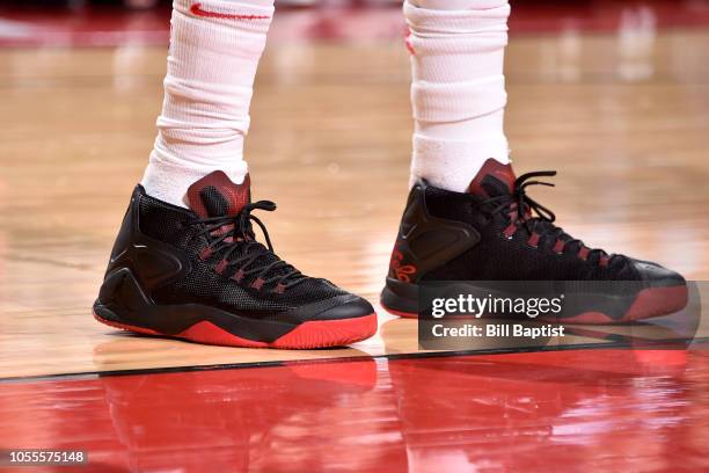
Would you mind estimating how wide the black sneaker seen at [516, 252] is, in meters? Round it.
0.11 m
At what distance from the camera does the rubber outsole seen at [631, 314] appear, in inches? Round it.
92 in
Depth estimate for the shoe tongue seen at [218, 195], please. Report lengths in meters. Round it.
2.27 m
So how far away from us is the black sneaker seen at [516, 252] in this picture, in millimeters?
2365 mm
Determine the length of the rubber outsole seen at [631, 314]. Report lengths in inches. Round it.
12 in
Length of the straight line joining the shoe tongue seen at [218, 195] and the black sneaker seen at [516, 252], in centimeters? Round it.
32 cm
